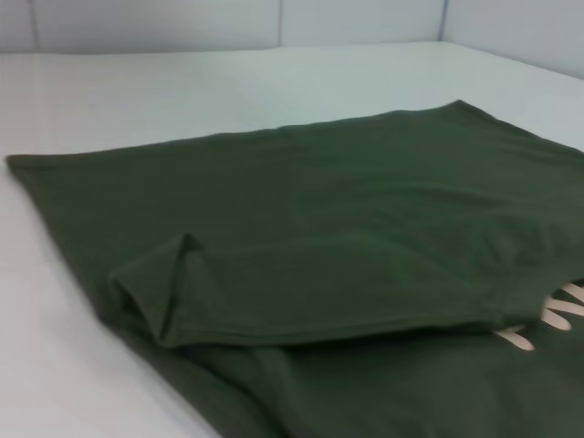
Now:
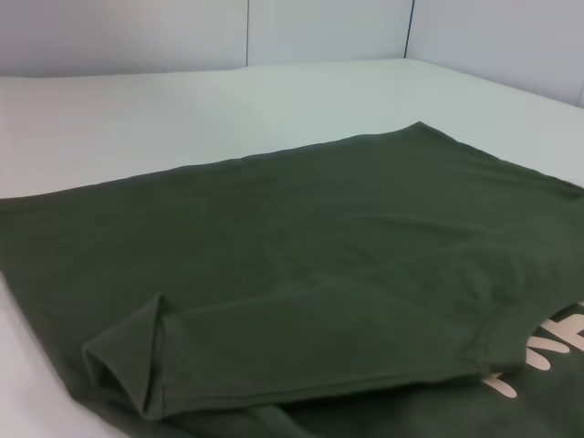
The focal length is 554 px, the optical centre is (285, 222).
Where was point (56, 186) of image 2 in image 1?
[96, 146]
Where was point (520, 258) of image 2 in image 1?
[549, 227]
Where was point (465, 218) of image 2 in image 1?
[497, 189]
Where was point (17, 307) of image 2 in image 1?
[54, 247]
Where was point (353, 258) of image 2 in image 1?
[378, 220]
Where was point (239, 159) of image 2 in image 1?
[275, 129]
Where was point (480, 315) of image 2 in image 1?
[502, 276]
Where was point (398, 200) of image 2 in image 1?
[429, 170]
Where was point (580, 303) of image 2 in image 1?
out of view
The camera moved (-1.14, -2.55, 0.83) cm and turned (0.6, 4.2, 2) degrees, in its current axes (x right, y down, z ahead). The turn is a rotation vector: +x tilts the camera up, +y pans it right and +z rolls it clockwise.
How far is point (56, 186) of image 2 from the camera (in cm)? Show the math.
In image 1: (96, 146)
Lens distortion: small
Corrected for the turn = (96, 146) rotated by (-0.6, -4.2, -2) degrees = (47, 157)
Disparity in y = 157 − 186 = -29 px
Pixels from centre = 157 − 222 = -65 px
Depth = (focal length × move down − pixels from centre × move ahead) ÷ disparity = (554 × (-2.55) − (-65) × 0.83) ÷ (-29) = (-1412.7 − (-53.95)) ÷ (-29) = -1358.75 ÷ (-29) = 46.9 cm
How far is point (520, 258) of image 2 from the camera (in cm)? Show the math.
In image 1: (549, 227)
Lens distortion: small
Corrected for the turn = (549, 227) rotated by (-0.6, -4.2, -2) degrees = (501, 224)
Disparity in y = 224 − 258 = -34 px
Pixels from centre = 224 − 222 = 2 px
Depth = (focal length × move down − pixels from centre × move ahead) ÷ disparity = (554 × (-2.55) − 2 × 0.83) ÷ (-34) = (-1412.7 − 1.66) ÷ (-34) = -1414.36 ÷ (-34) = 41.6 cm
